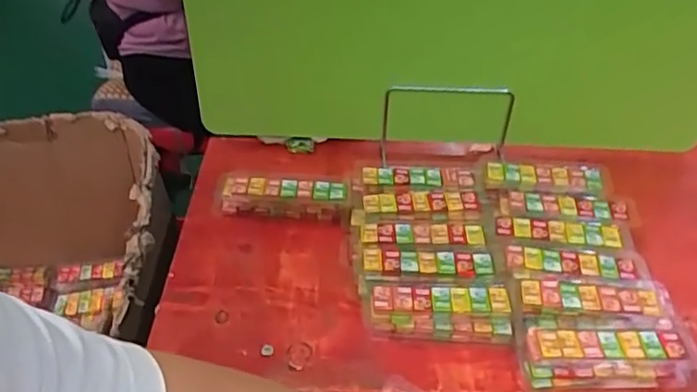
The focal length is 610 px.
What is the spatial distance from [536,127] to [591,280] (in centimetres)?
26.4

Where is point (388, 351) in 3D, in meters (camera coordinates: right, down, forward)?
(0.035, 0.137, 0.542)

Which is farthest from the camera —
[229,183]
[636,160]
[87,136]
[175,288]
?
[87,136]

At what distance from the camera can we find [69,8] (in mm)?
1352

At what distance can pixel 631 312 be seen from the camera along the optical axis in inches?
21.20

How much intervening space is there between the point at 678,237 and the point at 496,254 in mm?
225

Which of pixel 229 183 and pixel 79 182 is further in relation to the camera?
pixel 79 182

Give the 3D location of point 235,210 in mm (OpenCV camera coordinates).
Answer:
(-123, 16, 668)

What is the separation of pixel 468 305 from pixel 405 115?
1.012 ft

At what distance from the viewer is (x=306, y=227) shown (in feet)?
2.17

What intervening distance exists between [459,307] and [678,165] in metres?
0.38

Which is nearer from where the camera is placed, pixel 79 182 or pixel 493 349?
pixel 493 349

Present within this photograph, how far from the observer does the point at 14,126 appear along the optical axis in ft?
2.84

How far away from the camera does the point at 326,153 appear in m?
0.76

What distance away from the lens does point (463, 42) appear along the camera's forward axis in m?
0.57

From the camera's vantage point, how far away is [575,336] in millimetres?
516

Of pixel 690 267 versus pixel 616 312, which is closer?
pixel 616 312

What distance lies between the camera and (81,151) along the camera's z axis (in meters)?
0.89

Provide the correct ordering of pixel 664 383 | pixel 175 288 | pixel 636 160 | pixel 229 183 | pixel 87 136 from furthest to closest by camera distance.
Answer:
pixel 87 136
pixel 636 160
pixel 229 183
pixel 175 288
pixel 664 383

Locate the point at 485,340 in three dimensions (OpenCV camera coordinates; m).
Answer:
(0.122, 0.129, 0.548)

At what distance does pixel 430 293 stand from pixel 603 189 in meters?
0.25

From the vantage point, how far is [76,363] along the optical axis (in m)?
0.28

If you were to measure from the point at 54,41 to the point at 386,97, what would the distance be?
1.03 m
